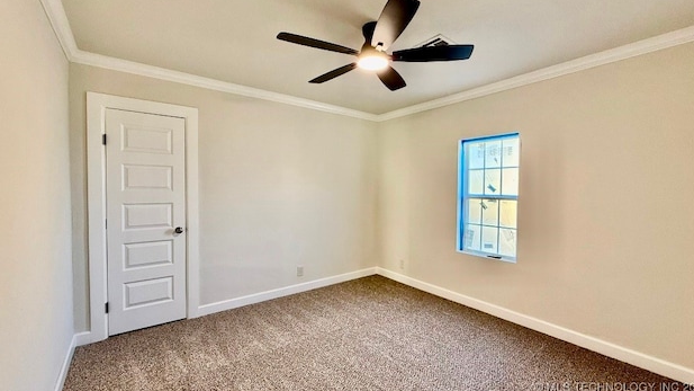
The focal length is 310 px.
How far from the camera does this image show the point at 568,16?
195 centimetres

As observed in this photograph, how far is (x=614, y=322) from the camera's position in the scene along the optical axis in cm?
245

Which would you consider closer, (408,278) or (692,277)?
(692,277)

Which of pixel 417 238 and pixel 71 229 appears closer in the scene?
pixel 71 229

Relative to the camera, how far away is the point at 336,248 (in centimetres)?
431

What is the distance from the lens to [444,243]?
3.75 meters

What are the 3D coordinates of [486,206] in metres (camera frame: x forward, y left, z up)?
(3.43, -1.56, -0.13)

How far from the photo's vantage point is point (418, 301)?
3.64m

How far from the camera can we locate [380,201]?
184 inches

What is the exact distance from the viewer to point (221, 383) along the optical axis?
7.04ft

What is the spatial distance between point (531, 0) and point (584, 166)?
1.53m

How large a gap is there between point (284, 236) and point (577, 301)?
303cm

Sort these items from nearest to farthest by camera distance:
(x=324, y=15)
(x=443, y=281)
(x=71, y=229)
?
(x=324, y=15), (x=71, y=229), (x=443, y=281)

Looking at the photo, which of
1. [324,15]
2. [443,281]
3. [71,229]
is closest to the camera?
[324,15]

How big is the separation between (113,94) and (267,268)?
2273 millimetres

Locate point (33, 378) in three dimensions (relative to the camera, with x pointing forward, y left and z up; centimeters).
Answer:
(155, 156, -91)

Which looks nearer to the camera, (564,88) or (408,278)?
(564,88)

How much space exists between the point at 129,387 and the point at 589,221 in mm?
3710

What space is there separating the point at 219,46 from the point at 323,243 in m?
2.60

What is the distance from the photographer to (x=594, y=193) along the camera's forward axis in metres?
2.55

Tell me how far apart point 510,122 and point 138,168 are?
3.61 metres

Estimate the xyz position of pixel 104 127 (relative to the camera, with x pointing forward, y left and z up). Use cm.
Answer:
(270, 210, 58)

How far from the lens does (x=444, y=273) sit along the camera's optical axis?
3751 millimetres
